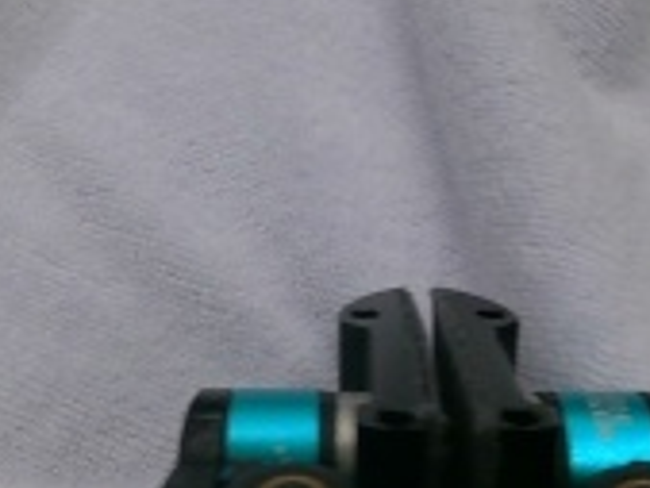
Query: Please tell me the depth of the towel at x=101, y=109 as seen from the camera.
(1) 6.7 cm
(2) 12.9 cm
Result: (2) 12.9 cm
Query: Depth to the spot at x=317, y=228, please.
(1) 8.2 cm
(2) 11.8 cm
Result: (2) 11.8 cm
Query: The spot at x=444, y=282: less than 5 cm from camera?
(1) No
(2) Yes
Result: (1) No
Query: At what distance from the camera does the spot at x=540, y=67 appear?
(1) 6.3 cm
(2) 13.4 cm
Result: (2) 13.4 cm
